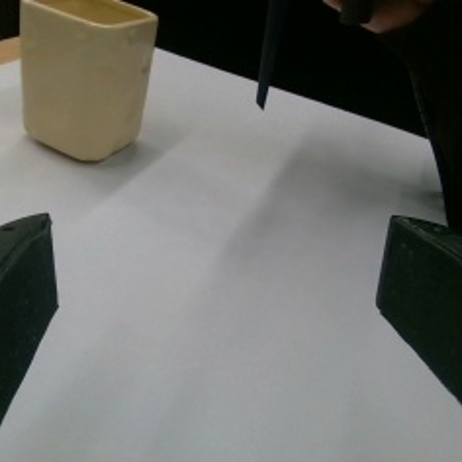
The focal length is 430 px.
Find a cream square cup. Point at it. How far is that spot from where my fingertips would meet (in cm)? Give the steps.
Where the fingertips would meet: pixel (212, 259), depth ~ 11.2 cm
Cream square cup: pixel (89, 38), depth ~ 28.8 cm
Ahead = object depth - fingertip depth = 28.8 - 11.2 = 17.6 cm
Right of the fingertips ~ -6.7 cm
Down from the fingertips ~ -14.0 cm
Straight-line distance = sqrt(ahead**2 + right**2 + down**2) = sqrt(17.6**2 + (-6.7)**2 + (-14.0)**2) = 23.5 cm
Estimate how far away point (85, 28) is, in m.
0.285
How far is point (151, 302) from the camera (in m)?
0.253
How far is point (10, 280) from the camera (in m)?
0.077
